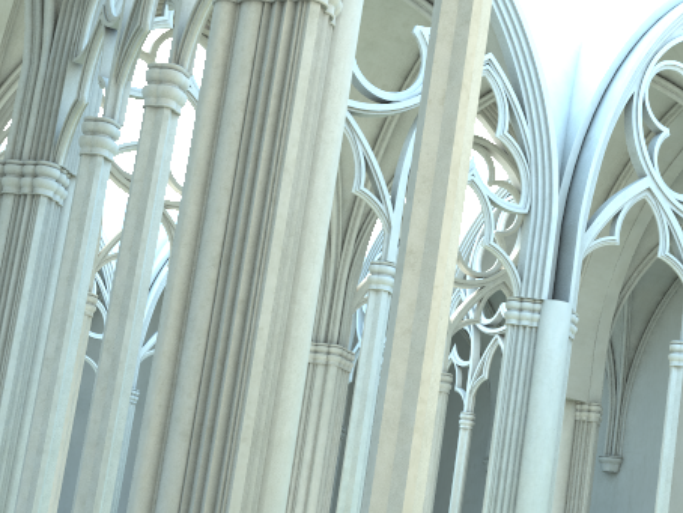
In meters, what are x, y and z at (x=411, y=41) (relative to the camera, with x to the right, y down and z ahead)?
(0.81, -2.44, 15.42)

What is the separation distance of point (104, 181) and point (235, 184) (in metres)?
3.16

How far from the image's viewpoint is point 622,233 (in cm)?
1751

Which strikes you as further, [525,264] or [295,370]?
[525,264]

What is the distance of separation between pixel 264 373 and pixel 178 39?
2813 mm

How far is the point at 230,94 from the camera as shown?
5812mm

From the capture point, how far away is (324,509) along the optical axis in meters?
15.8

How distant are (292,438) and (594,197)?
12.2 meters

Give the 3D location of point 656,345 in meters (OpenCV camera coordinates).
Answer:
(5.56, 1.55, 23.17)

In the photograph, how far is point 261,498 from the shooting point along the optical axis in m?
5.58

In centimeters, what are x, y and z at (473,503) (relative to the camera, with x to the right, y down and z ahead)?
(273, 513, 2737)

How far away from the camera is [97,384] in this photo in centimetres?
717

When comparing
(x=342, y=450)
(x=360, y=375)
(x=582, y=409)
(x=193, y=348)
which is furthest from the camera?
(x=342, y=450)

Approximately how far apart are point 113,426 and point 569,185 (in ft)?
21.4

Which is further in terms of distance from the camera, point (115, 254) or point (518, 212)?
point (115, 254)

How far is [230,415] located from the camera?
5420 millimetres

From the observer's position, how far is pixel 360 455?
36.0 ft

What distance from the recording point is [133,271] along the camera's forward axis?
287 inches

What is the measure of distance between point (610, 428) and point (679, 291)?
2.76 metres

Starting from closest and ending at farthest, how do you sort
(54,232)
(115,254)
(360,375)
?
(54,232)
(360,375)
(115,254)

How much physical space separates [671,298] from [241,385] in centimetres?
1874

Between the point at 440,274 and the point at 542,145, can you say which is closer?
the point at 440,274

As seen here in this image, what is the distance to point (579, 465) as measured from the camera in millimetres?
17284
